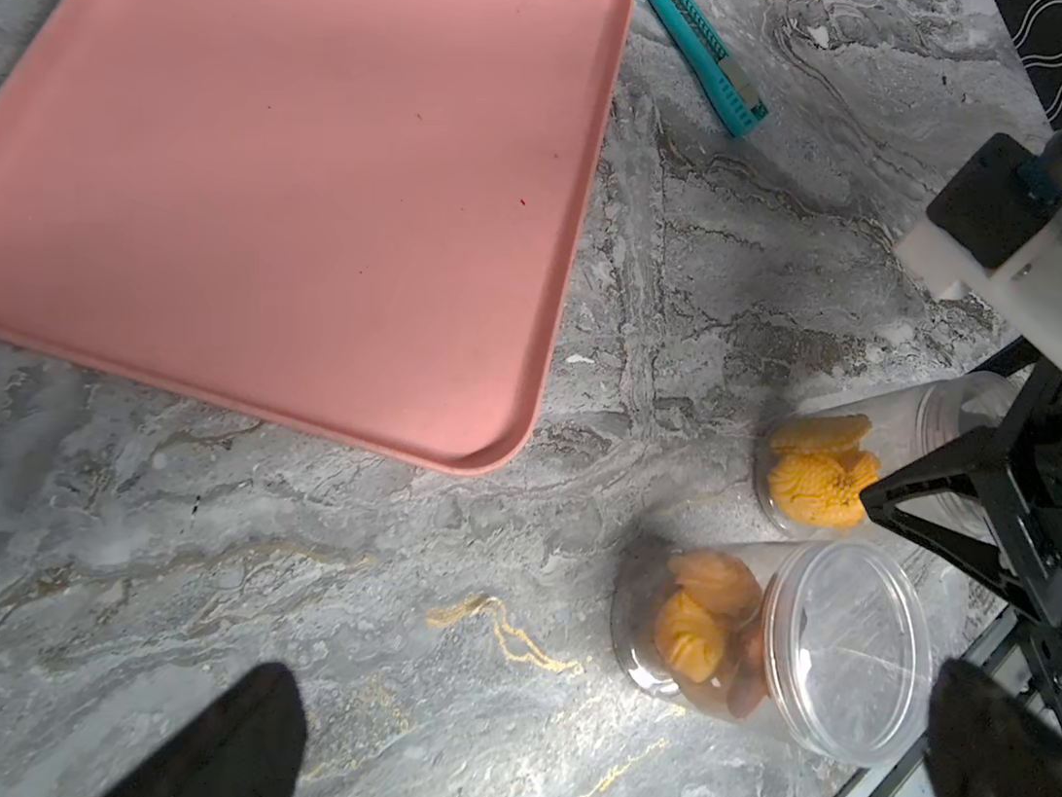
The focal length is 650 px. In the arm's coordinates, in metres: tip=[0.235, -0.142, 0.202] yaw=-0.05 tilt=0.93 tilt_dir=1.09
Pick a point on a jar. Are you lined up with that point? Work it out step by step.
Jar: pixel (766, 633)
Going straight down, the gripper lands at: (384, 638)
Error right in the picture ≈ 0.101 m
Error up in the picture ≈ 0.003 m
Picture right, in the arm's axes = (cos(yaw), sin(yaw)) = (cos(-0.05), sin(-0.05)) = (0.999, -0.050)
Picture up, in the arm's axes = (-sin(yaw), cos(yaw)) = (0.050, 0.999)
Move = error right · picture right + error up · picture up = 0.101 · (0.999, -0.050) + 0.003 · (0.050, 0.999) = (0.101, -0.002) m
New position = tip + move = (0.235, -0.142) + (0.101, -0.002) = (0.336, -0.144) m
Length of the move = √(0.101² + (-0.002)²) = 0.101 m
Lined up (within 0.02 m)? 0.101 ≥ 0.02, so no
